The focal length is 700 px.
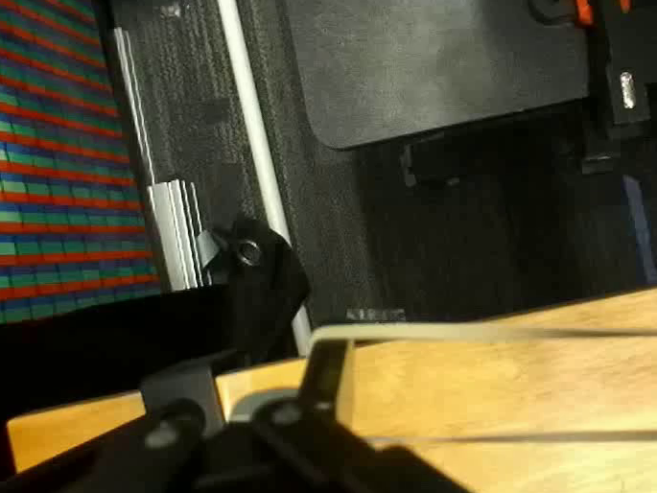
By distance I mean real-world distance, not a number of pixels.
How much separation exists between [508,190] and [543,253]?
0.384ft

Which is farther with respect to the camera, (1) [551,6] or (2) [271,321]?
(2) [271,321]

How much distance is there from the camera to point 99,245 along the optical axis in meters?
1.04

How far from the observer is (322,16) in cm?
41.9

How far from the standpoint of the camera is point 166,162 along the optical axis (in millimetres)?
1257

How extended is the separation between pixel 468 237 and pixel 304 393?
103.9 centimetres

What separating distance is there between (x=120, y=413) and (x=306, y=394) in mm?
354

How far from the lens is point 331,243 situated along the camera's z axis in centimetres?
120.4

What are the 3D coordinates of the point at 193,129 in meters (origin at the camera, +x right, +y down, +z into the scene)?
(-0.229, -0.200, 1.244)

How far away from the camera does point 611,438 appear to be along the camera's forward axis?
14.84 inches

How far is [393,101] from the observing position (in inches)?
16.09

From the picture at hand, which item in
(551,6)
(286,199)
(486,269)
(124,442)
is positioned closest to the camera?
(124,442)

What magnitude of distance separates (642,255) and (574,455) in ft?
2.56

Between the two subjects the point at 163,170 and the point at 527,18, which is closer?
the point at 527,18

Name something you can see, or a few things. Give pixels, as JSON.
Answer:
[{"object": "rubber band", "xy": [435, 334]}]

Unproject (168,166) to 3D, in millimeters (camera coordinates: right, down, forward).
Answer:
(-273, -139, 1257)

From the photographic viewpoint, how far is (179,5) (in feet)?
4.07

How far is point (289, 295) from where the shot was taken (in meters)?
1.16
